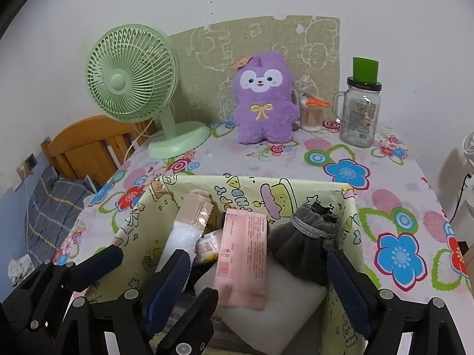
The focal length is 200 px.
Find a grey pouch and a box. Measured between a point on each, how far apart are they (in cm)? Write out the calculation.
Grey pouch: pixel (302, 240), depth ≈ 15.3 cm
Box: pixel (350, 223), depth ≈ 13.5 cm
Gap across the image ≈ 3.6 cm
Depth gap = 15.3 − 13.5 = 1.8 cm
Distance = √(gap across the image² + depth gap²) = √(3.6² + 1.8²) = 4.0 cm
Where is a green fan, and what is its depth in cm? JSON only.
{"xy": [134, 82], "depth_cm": 26.6}
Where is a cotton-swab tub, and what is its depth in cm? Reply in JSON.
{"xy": [312, 114], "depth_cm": 41.4}
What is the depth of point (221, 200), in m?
0.20
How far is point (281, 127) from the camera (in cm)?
39.0
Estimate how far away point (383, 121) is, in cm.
45.3
